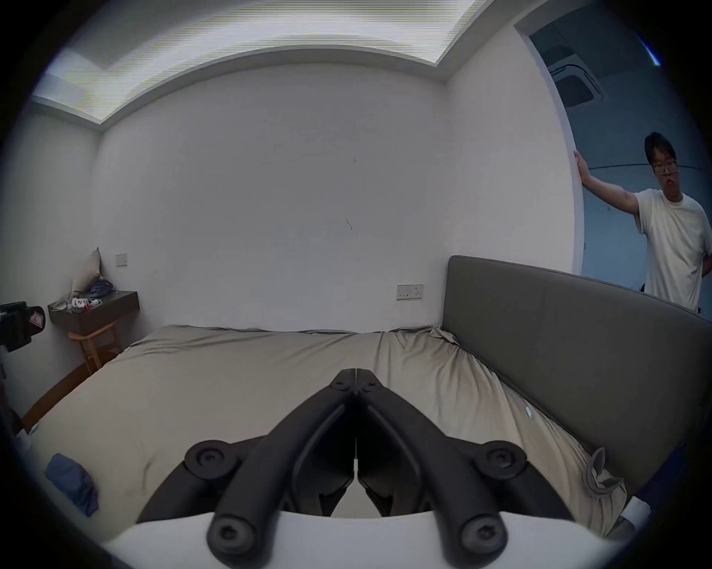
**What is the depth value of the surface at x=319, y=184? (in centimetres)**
109.8 centimeters

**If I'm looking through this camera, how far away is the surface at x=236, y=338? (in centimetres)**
107.7 centimeters

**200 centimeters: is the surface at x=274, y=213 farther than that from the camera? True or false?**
false

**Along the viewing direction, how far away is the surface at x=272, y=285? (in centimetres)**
116.9 centimeters

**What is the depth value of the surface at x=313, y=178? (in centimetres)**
108.6 centimeters

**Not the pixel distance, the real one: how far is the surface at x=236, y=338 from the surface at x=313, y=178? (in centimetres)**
102.1 centimeters

